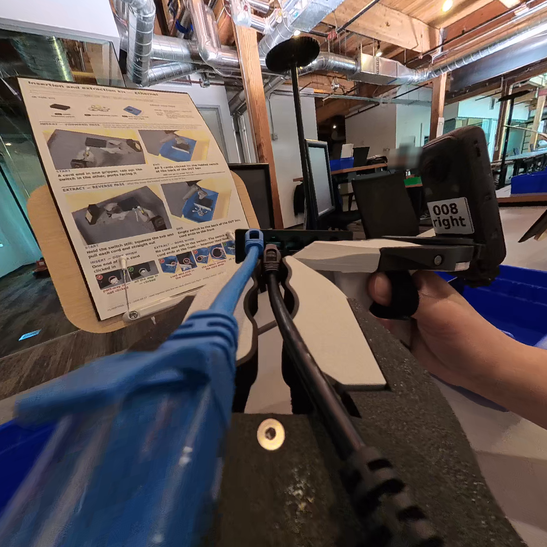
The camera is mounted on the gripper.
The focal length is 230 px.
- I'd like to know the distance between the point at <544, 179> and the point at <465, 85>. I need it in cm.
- 531 cm
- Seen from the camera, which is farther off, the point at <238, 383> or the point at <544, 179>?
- the point at <544, 179>
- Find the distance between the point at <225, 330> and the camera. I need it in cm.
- 8 cm
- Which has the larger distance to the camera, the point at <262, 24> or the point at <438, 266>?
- the point at <262, 24>
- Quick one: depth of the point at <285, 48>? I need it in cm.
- 160 cm
